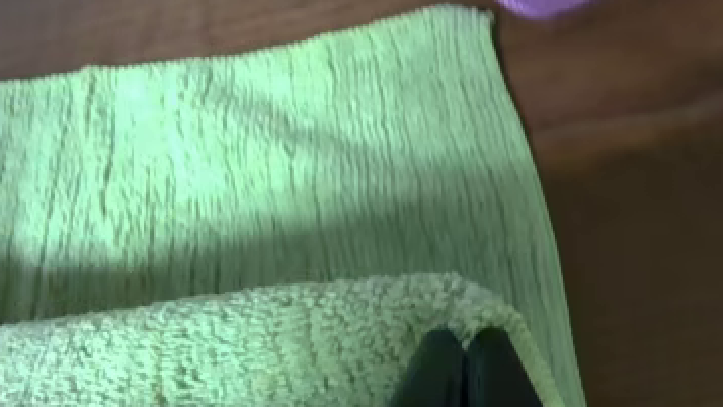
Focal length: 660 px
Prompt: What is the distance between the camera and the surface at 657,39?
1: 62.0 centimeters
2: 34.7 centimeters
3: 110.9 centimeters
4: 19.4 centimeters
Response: 4

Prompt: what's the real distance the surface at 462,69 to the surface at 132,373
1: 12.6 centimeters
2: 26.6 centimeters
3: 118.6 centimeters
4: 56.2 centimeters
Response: 1

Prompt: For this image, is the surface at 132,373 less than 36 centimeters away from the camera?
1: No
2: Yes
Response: 2

